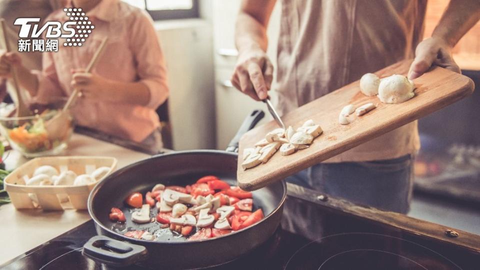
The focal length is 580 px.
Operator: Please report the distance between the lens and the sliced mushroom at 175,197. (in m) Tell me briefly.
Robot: Roughly 0.89 m from the viewpoint.
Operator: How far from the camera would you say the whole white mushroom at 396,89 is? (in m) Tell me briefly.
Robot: 0.80 m from the camera.
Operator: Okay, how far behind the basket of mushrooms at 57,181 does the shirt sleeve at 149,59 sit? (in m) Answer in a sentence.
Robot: My estimate is 0.41 m.
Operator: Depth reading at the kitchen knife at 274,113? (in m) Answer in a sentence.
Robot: The depth is 0.91 m.
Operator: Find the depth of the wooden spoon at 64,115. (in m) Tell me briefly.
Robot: Around 1.17 m.
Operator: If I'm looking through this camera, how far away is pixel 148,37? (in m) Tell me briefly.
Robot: 1.35 m.
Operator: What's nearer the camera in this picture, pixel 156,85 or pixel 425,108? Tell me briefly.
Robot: Looks like pixel 425,108.
